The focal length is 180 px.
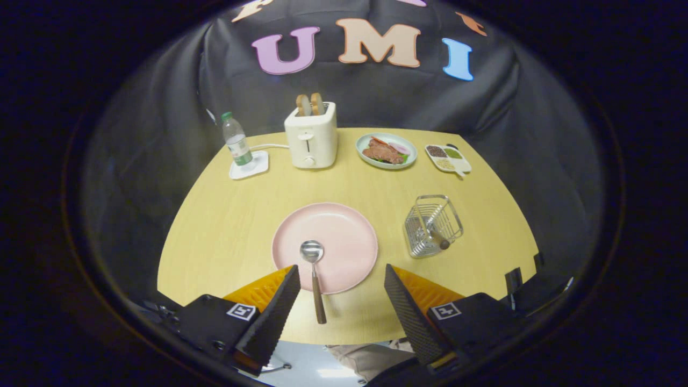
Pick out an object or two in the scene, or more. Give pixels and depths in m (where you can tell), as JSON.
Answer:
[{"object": "spoon", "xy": [314, 274], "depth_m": 0.290}, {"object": "pink plate", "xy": [344, 237], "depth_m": 0.358}, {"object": "wire cutlery holder", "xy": [432, 226]}]

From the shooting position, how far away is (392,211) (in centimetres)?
41.8

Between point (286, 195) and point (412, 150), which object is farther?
point (412, 150)

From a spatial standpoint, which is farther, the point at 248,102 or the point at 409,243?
the point at 248,102

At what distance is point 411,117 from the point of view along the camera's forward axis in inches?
28.01

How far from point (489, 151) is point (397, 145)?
2.320 feet

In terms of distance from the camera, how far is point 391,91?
0.608 m

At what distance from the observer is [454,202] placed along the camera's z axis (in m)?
0.440

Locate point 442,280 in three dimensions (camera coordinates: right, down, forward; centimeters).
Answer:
(19.6, 18.9, 29.1)

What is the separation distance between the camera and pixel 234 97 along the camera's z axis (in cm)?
54.7

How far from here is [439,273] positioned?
30.4 cm

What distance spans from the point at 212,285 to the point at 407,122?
1000 mm

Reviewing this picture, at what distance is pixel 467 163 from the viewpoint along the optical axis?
566mm

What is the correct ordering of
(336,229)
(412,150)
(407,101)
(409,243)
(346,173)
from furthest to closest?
(407,101), (412,150), (346,173), (336,229), (409,243)

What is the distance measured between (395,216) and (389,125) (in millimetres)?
581

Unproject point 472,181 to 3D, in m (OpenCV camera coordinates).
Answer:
(0.445, -0.080, 0.507)

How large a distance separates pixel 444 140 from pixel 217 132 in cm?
116.2

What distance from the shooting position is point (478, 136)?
2.491 ft
